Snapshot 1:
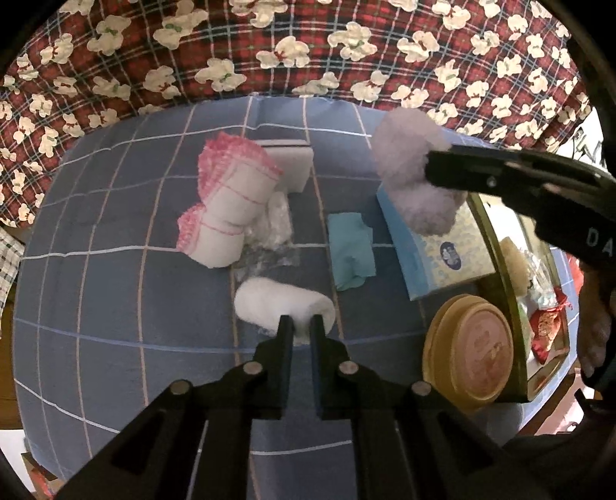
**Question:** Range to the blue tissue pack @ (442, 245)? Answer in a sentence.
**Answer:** The distance between the camera and the blue tissue pack @ (442, 245) comes out to 0.184 meters.

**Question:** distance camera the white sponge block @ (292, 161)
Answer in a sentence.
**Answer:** From the viewpoint of this photo, the white sponge block @ (292, 161) is 0.206 meters away.

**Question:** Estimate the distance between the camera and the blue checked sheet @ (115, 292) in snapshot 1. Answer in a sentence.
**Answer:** In camera coordinates, the blue checked sheet @ (115, 292) in snapshot 1 has a depth of 0.177 meters.

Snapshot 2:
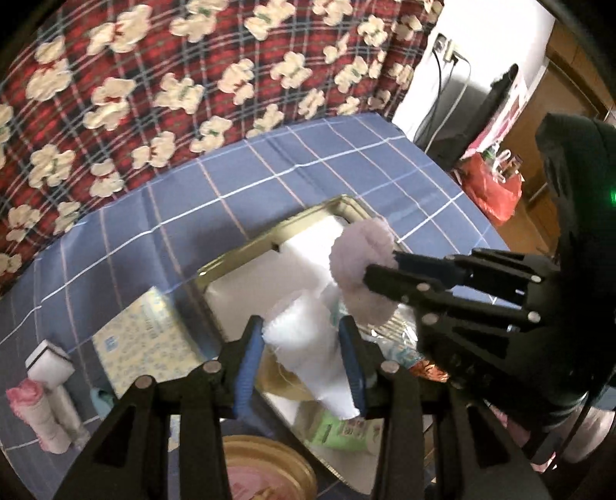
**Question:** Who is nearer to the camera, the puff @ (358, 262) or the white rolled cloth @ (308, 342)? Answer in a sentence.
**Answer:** The puff @ (358, 262) and the white rolled cloth @ (308, 342) differ in depth, and the closer of them is the white rolled cloth.

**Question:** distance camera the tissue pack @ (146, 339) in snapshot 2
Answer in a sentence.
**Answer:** The distance from the camera to the tissue pack @ (146, 339) in snapshot 2 is 0.161 meters.

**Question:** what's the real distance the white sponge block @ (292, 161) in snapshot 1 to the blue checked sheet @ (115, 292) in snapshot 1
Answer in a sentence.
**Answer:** Going straight from the white sponge block @ (292, 161) in snapshot 1 to the blue checked sheet @ (115, 292) in snapshot 1 covers 0.215 meters.

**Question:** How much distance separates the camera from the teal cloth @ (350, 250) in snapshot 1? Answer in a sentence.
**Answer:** The range from the camera to the teal cloth @ (350, 250) in snapshot 1 is 0.211 meters.

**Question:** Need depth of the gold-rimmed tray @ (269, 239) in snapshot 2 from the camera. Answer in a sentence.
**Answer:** Relative to the camera, the gold-rimmed tray @ (269, 239) in snapshot 2 sits at a depth of 0.255 meters.

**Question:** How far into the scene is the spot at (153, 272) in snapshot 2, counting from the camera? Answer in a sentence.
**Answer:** The distance between the camera and the spot at (153, 272) in snapshot 2 comes out to 0.246 meters.

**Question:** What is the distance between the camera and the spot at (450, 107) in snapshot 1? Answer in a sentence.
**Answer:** The distance between the camera and the spot at (450, 107) in snapshot 1 comes out to 0.344 meters.

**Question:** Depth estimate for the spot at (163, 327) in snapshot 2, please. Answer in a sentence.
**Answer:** The camera depth at the spot at (163, 327) in snapshot 2 is 0.169 meters.

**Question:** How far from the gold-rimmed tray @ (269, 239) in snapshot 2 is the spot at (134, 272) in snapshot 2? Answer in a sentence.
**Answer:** The segment joining the spot at (134, 272) in snapshot 2 and the gold-rimmed tray @ (269, 239) in snapshot 2 has a length of 0.178 meters.

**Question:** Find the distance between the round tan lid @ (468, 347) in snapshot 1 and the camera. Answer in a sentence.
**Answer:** The range from the camera to the round tan lid @ (468, 347) in snapshot 1 is 0.151 meters.

